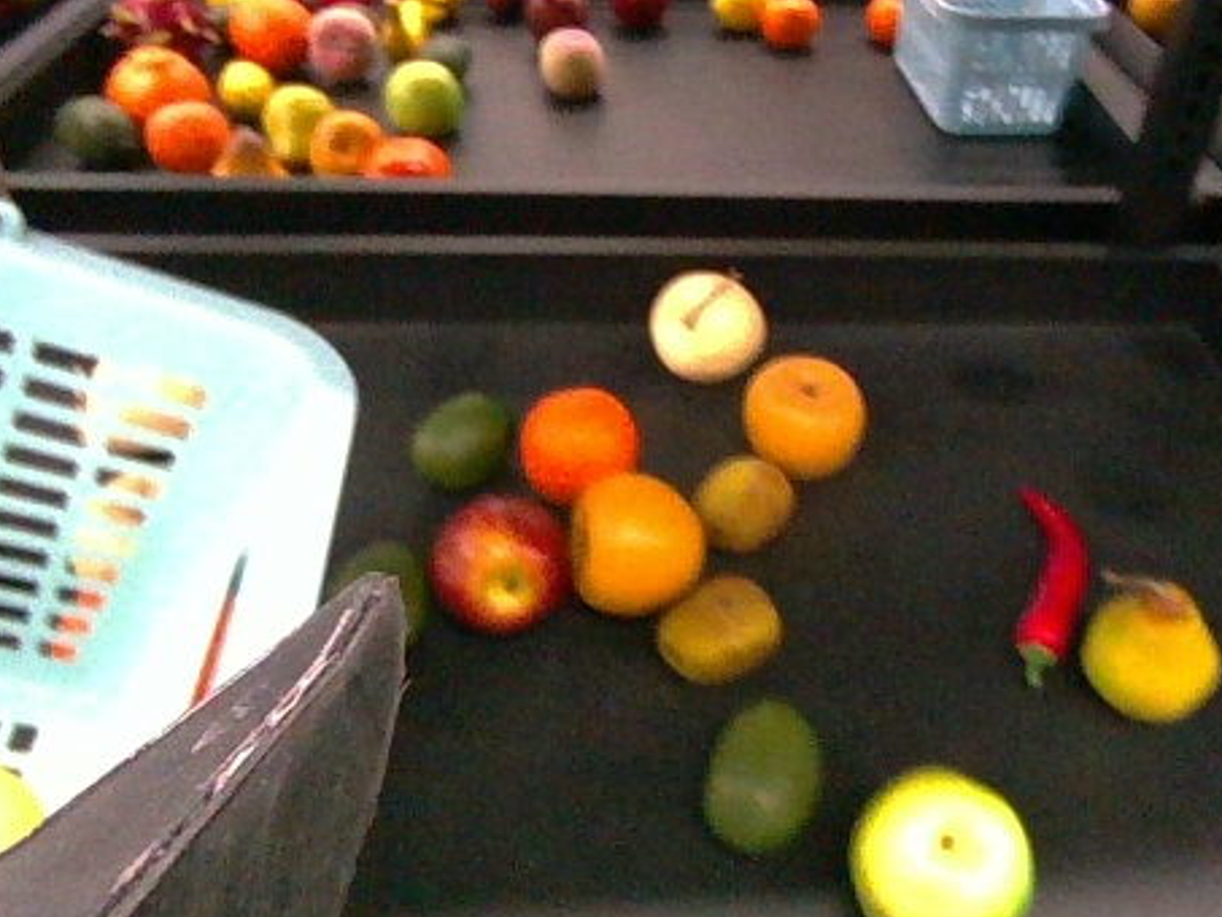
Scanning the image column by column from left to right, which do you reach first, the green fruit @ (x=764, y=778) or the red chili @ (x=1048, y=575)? the green fruit
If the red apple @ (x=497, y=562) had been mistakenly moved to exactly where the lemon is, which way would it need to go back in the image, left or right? left
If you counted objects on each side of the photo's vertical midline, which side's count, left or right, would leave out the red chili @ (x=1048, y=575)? left
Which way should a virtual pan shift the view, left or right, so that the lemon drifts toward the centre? right
